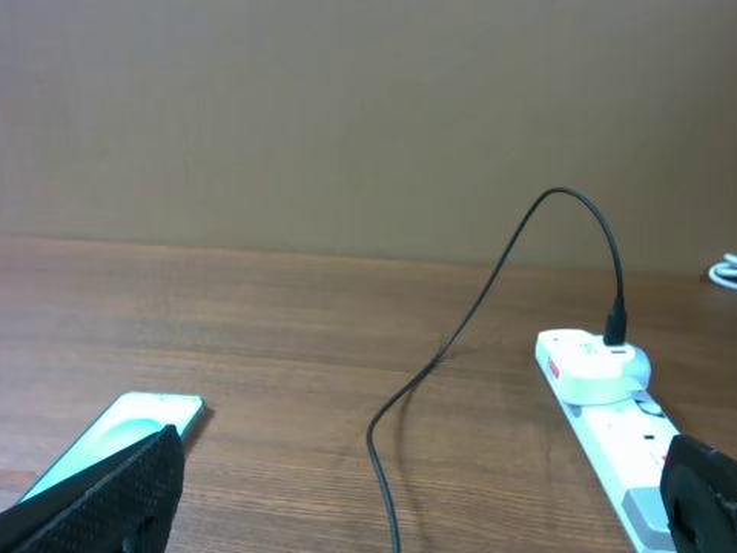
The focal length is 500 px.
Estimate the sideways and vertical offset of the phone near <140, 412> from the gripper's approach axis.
left: 20.8 cm, down: 16.9 cm

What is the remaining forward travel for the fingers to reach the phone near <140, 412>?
around 21.3 cm

